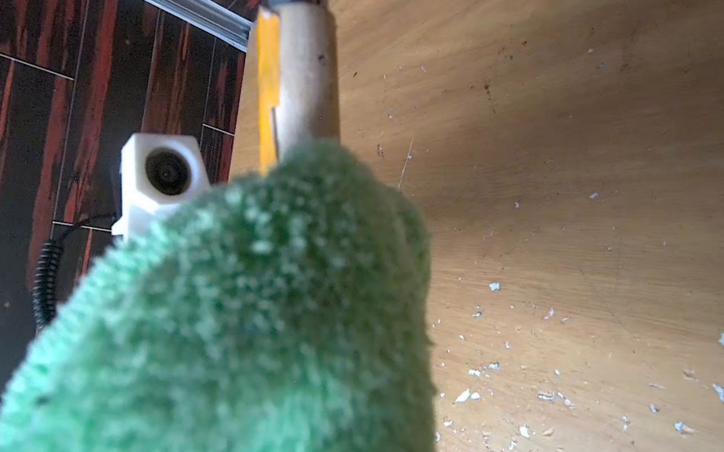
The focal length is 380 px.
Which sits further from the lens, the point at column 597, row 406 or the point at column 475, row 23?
Between the point at column 597, row 406 and the point at column 475, row 23, the one that lies farther from the camera is the point at column 475, row 23.
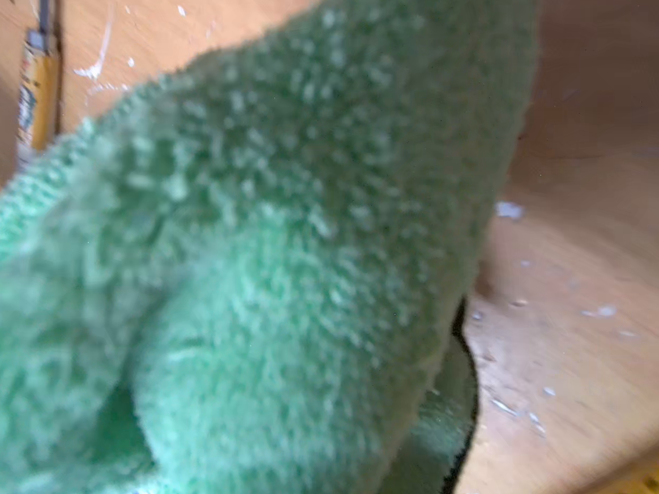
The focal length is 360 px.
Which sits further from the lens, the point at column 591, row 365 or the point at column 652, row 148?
Between the point at column 591, row 365 and the point at column 652, row 148, the one that lies farther from the camera is the point at column 591, row 365.
